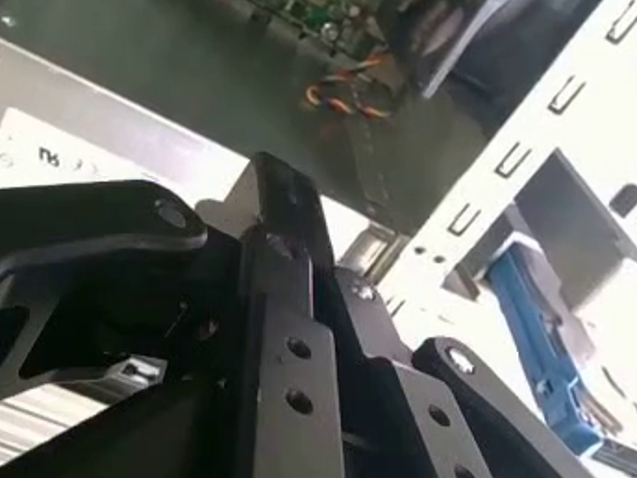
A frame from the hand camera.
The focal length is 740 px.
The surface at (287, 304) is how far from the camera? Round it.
10 cm
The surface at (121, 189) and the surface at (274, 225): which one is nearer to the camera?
the surface at (121, 189)
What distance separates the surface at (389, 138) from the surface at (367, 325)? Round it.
18 cm
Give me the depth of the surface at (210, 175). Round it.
22 cm
